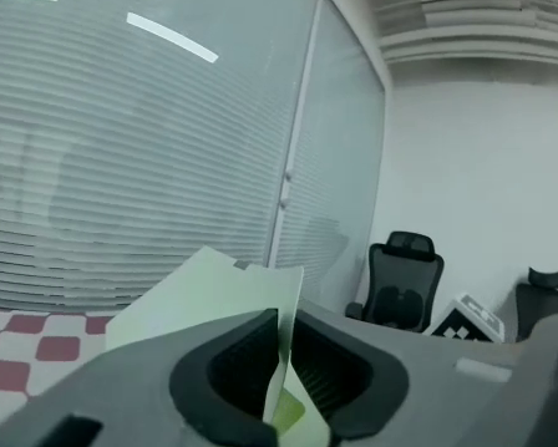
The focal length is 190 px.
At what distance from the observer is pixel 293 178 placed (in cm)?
72.8

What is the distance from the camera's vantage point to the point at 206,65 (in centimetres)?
40.9

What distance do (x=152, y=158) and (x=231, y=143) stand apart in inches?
8.91

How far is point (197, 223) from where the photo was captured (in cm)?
49.8

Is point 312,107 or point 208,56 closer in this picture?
point 208,56

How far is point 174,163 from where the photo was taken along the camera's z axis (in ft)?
1.396

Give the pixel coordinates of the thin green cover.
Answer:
(222, 291)

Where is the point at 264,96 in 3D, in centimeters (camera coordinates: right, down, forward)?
(-5.1, -43.6, 56.9)

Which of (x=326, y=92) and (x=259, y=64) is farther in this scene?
(x=326, y=92)

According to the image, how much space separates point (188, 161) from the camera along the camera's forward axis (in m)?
0.449

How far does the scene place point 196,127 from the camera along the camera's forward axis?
17.39 inches

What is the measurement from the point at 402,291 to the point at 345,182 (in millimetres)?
826

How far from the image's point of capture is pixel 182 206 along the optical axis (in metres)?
0.460

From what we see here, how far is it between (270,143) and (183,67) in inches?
14.19

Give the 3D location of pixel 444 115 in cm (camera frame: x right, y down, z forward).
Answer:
(150.3, -99.0, 122.2)

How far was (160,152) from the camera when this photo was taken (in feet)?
1.290

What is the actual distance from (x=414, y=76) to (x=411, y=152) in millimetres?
956

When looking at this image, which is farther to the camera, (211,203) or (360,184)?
(360,184)
